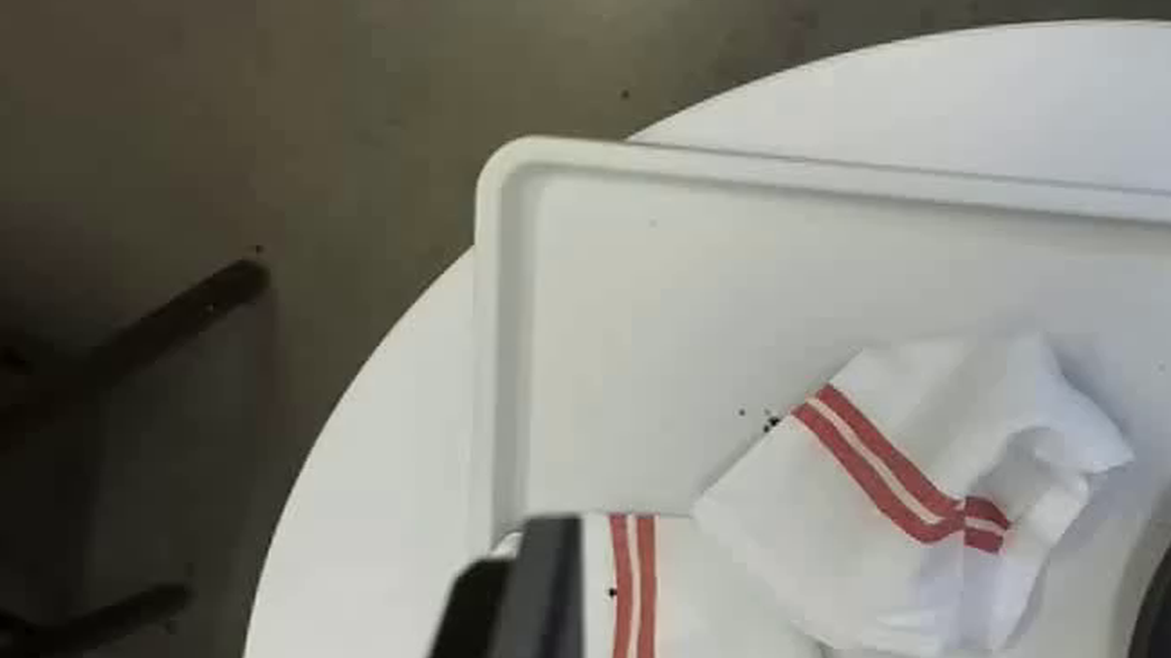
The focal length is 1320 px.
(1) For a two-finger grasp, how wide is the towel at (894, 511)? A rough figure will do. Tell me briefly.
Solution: I'd say 17 centimeters.
